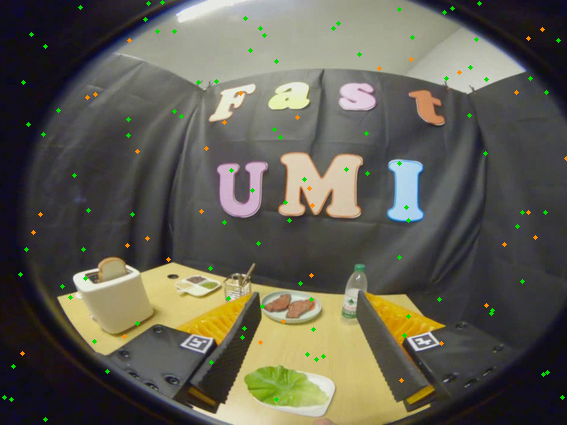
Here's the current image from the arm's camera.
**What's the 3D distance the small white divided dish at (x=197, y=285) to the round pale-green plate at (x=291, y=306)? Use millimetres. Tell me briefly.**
It's about 394 mm.

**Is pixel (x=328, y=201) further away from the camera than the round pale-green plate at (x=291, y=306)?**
Yep.

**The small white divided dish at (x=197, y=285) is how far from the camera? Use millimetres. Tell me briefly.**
That's 687 mm.

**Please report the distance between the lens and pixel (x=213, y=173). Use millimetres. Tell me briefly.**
Estimated at 1029 mm.

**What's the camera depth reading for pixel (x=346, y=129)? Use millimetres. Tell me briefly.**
Looks like 789 mm.

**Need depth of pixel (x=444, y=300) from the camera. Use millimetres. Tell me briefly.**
Close to 601 mm.

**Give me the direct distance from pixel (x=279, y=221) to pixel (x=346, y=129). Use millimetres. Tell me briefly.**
It comes to 589 mm.

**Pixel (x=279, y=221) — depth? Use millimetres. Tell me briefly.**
893 mm or so.

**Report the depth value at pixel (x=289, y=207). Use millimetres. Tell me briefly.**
Depth: 876 mm.

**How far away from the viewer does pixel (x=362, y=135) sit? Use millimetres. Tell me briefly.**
Close to 764 mm.

